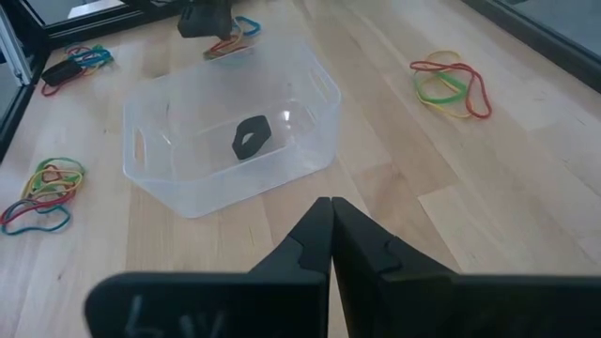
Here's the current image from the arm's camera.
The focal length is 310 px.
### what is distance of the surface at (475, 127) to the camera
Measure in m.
Depth: 0.325 meters.

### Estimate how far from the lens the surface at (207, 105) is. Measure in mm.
It's roughly 374 millimeters from the lens.

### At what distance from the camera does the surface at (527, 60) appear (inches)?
14.9 inches or so.

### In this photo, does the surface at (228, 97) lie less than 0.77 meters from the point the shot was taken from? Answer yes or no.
Yes.

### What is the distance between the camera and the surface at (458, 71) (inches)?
About 15.1 inches.

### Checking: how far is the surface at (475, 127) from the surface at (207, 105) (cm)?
That's roughly 30.8 centimeters.

